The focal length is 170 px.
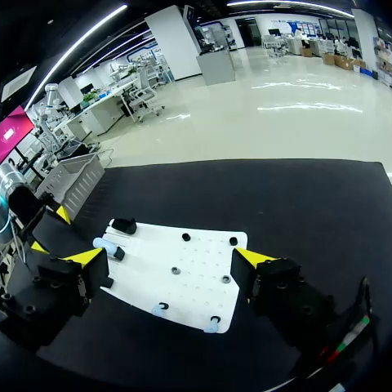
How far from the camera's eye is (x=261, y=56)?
4134mm

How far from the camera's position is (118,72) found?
3521mm

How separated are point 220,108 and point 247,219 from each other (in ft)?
8.090

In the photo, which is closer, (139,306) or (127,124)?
(139,306)

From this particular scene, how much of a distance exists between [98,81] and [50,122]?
398.9 cm

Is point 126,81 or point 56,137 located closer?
point 56,137

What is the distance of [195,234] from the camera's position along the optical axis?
29.3 cm

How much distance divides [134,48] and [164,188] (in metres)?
6.512

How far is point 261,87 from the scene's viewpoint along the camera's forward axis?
8.243 ft

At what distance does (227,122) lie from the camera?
1.997 m

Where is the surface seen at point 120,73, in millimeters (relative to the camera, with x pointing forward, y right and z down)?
(3623, -2015, -3461)

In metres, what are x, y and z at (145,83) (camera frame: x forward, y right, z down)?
(2.592, -0.880, -2.074)

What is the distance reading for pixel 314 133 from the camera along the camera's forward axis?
137.0 centimetres

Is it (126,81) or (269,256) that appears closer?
(269,256)

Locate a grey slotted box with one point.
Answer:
(74,175)

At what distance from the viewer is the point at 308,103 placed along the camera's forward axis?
1.756 m

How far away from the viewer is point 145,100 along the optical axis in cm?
271.6

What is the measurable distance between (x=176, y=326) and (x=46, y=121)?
3.204 meters

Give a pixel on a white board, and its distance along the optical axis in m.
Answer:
(196, 258), 0.262 m
